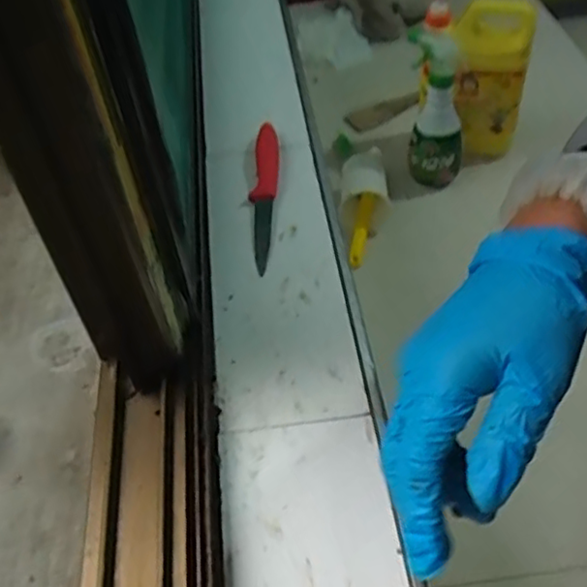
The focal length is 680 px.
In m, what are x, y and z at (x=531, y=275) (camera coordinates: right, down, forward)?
(0.106, -0.008, 0.306)

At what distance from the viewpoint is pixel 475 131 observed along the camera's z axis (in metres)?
1.068

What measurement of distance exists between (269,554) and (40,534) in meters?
0.143

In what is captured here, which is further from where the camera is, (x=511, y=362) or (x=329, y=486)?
(x=329, y=486)

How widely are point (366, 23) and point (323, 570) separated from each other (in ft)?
4.454

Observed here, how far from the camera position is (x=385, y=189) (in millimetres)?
1044

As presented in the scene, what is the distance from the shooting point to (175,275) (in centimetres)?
45.2

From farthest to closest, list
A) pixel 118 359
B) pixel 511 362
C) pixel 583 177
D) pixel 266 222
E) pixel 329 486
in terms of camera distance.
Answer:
pixel 266 222 > pixel 118 359 > pixel 329 486 > pixel 583 177 > pixel 511 362

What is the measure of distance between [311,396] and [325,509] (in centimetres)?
8.1

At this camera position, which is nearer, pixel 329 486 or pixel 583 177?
pixel 583 177

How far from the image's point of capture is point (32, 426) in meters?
0.470

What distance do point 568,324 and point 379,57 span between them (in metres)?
1.299

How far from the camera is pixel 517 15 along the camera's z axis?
0.971m

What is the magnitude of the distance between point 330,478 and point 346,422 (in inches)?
1.62

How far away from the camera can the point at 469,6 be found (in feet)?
3.281

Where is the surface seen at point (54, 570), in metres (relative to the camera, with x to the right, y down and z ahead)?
(-0.140, 0.162, 0.398)

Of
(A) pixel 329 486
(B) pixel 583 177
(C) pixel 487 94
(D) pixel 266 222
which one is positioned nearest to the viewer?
(B) pixel 583 177

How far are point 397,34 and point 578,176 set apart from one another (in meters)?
1.320

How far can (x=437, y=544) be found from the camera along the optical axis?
0.285 metres

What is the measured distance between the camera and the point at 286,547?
0.390 m

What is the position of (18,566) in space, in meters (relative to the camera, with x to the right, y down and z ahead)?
(-0.163, 0.162, 0.401)

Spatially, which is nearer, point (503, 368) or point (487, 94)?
point (503, 368)

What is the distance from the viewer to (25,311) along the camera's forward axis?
54.4cm
